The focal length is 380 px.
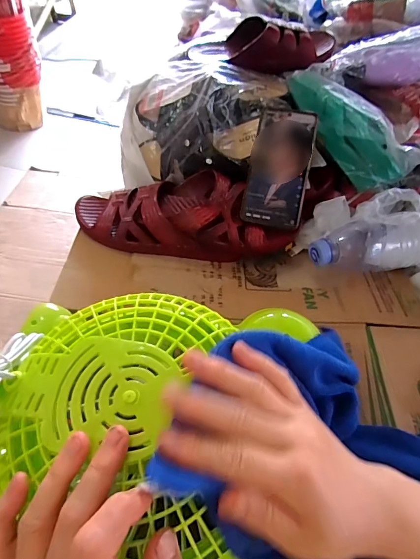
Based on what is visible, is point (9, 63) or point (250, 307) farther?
point (9, 63)

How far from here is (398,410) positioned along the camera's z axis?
370 mm

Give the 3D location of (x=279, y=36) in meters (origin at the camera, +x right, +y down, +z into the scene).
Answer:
(0.098, -0.345, 0.530)

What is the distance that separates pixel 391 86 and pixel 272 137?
24.9 centimetres

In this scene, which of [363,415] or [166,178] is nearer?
[363,415]

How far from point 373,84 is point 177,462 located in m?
0.611

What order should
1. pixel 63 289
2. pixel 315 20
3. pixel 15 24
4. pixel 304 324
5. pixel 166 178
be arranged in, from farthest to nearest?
pixel 15 24 → pixel 315 20 → pixel 166 178 → pixel 63 289 → pixel 304 324

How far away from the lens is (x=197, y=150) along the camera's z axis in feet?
1.596

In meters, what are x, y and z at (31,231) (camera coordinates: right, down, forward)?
(-0.757, -0.206, 1.593)

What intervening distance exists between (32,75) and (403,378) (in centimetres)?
220.1

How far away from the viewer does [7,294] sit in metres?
1.397

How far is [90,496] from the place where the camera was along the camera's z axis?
0.193 m

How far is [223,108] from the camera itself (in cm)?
49.9

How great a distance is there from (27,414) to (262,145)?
41.0cm

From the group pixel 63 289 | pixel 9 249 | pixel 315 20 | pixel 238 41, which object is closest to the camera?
pixel 63 289

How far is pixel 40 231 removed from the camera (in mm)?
1596

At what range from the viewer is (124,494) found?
0.193 m

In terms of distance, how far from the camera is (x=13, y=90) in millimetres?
1896

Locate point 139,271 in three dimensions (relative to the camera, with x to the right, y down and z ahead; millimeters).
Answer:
(-90, -10, 484)

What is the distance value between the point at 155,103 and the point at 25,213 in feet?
4.407

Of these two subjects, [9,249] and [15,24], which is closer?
[9,249]

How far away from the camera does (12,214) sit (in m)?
1.653

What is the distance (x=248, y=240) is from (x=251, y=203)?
0.177ft
